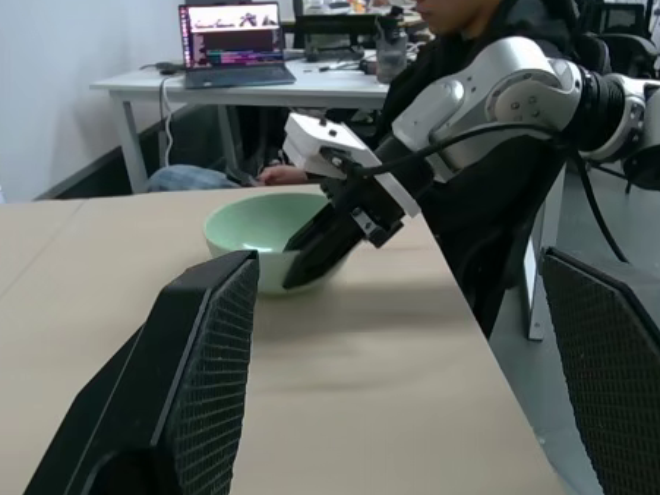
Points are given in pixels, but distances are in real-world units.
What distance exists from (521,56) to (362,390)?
0.243 m

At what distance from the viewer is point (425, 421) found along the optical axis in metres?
0.340

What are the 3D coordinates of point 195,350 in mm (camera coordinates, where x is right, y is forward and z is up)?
(-16, 70, -12)

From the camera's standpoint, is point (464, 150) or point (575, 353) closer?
point (575, 353)

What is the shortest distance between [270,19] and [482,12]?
911 mm

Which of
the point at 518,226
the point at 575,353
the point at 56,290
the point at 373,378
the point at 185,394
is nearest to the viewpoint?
the point at 185,394

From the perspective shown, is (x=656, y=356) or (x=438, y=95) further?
(x=438, y=95)

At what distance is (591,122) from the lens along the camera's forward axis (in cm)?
39.7

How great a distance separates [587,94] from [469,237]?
0.480 m

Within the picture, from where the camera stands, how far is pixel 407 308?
1.384ft

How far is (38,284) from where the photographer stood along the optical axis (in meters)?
0.513

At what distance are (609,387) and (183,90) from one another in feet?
4.717

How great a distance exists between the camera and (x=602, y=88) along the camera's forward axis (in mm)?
394

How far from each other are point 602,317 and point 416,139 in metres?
0.345

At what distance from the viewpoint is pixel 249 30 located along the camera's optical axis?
1599 millimetres

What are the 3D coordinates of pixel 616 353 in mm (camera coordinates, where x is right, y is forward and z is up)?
(38, 75, -14)

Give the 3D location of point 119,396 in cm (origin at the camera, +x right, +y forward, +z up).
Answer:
(-2.3, 6.5, -1.6)

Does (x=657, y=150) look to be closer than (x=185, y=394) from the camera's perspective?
No

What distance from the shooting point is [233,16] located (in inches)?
62.00

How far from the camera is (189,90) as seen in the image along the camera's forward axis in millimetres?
1392

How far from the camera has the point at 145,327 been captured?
7.4 centimetres

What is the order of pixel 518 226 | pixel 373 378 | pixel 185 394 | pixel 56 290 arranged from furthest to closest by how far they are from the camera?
pixel 518 226 → pixel 56 290 → pixel 373 378 → pixel 185 394

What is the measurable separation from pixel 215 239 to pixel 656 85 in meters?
0.360
